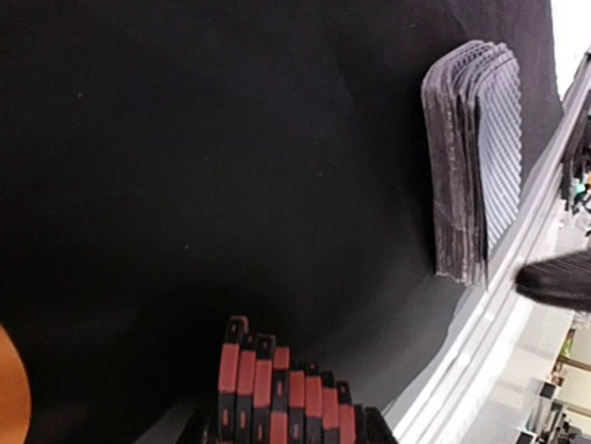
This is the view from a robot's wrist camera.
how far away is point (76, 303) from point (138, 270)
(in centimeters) approx 1.5 cm
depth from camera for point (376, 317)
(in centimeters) Maybe 16.5 cm.
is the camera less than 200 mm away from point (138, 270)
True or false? true
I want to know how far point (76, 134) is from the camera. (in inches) That's 2.9 in.
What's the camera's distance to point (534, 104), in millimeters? Estimated at 275 mm.
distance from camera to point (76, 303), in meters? Depth: 0.080 m.
